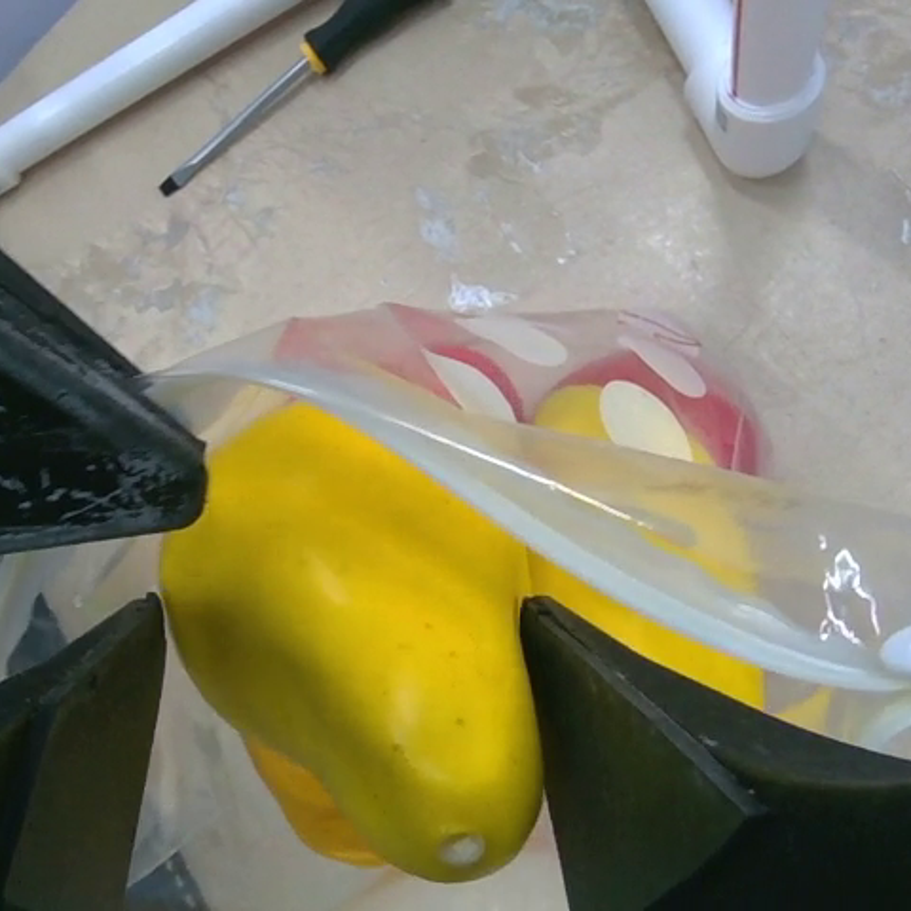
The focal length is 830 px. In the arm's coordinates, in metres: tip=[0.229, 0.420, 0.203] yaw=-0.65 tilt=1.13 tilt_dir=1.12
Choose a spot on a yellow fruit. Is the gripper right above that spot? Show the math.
Yellow fruit: pixel (340, 579)
Where the gripper would land: (342, 612)
Gap right in the image ≈ 0.010 m
Gap up in the image ≈ 0.002 m
Image right, in the arm's axes = (cos(yaw), sin(yaw)) = (cos(-0.65), sin(-0.65)) = (0.796, -0.605)
Image up, in the arm's axes = (-sin(yaw), cos(yaw)) = (0.605, 0.796)
Move = gap right * image right + gap up * image up = 0.010 * (0.796, -0.605) + 0.002 * (0.605, 0.796) = (0.009, -0.004) m
Goal = tip + move = (0.229, 0.420) + (0.009, -0.004) = (0.238, 0.416) m
Distance to move = sqrt(0.009^2 + (-0.004)^2) = 0.010 m
Lined up (within 0.02 m)? 0.010 < 0.02, so yes
